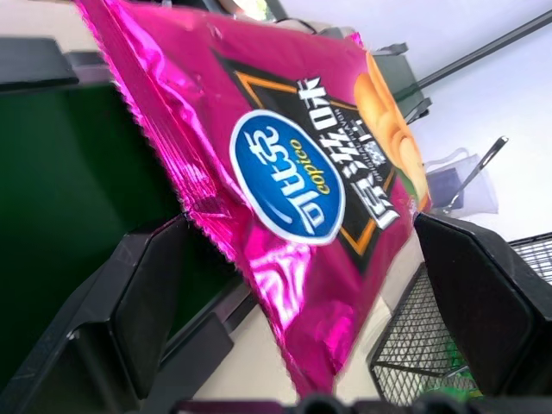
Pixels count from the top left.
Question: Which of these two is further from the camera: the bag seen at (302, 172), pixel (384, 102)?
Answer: Pixel (384, 102).

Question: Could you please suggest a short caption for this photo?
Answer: Gripper holding a shiny pink snack packet

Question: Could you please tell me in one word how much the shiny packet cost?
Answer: Unknown

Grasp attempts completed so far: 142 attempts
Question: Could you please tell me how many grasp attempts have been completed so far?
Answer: So far, 142 grasp attempts have been completed.

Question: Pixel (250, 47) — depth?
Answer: Approximately 4.5 inches.

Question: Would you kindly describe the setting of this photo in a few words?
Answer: Indoors, with pale surfaces and a wire basket

